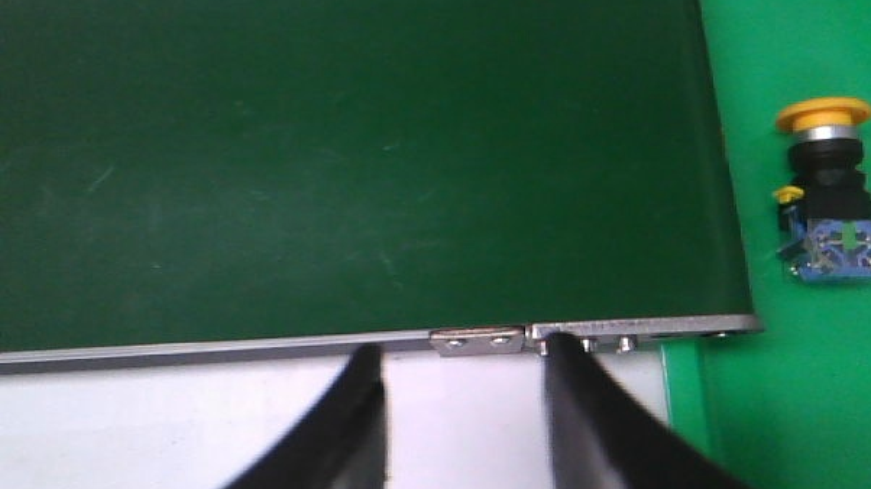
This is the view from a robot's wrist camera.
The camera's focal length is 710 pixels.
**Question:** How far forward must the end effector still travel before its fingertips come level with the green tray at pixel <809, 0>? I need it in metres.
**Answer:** 0.268 metres

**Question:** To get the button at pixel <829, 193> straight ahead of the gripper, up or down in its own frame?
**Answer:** down

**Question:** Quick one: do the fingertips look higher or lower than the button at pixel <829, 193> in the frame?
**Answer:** lower

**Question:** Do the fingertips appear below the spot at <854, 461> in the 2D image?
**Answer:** no

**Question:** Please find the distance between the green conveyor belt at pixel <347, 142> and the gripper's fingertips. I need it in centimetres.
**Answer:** 16.1 centimetres

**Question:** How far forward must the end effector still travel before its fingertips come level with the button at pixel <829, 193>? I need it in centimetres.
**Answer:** 17.7 centimetres

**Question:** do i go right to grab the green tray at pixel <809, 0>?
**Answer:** yes

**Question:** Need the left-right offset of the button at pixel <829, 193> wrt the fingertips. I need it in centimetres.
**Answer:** right: 14.6 centimetres

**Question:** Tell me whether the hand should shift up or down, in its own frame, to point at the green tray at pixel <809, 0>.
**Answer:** up

